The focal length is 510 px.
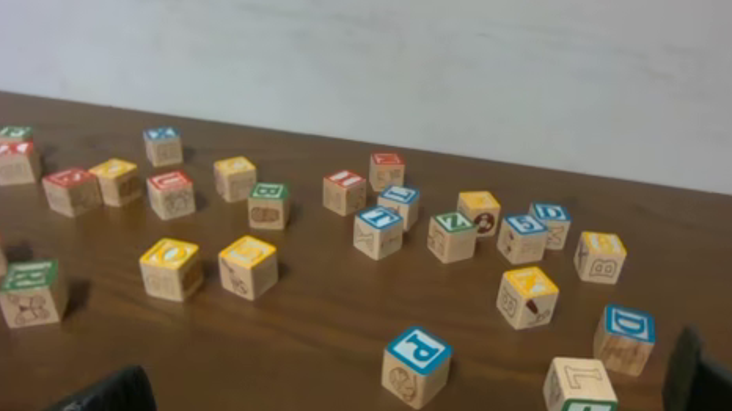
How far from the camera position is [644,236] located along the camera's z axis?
0.477 m

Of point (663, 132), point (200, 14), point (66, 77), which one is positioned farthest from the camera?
point (66, 77)

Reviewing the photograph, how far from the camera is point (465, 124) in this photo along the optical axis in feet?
1.963

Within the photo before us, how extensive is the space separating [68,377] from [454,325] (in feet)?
0.796

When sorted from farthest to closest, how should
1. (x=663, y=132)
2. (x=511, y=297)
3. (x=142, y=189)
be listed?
(x=663, y=132) → (x=142, y=189) → (x=511, y=297)

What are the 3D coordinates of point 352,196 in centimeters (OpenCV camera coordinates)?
(-1.1, -0.7, 47.4)

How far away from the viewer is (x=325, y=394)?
0.988ft

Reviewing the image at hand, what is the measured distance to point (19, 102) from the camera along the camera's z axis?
0.691 m

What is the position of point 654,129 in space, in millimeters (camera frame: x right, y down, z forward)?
(324, -86, 550)

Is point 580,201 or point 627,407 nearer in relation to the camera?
point 627,407

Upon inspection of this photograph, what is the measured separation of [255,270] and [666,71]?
0.467 meters

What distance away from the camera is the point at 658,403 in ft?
0.985

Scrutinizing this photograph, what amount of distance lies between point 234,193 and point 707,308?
1.373ft

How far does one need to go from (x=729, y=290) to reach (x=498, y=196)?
22.5 centimetres

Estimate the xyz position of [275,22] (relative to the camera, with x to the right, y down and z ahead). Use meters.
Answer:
(-0.101, -0.207, 0.595)

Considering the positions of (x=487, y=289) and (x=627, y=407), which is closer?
(x=627, y=407)

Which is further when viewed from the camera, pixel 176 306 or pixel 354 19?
pixel 354 19

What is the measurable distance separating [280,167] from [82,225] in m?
0.197

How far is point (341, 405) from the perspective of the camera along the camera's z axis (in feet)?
0.966

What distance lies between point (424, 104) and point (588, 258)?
28.0cm

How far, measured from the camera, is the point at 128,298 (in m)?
0.368

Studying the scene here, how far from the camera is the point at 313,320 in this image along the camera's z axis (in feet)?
1.164

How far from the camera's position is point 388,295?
15.03 inches
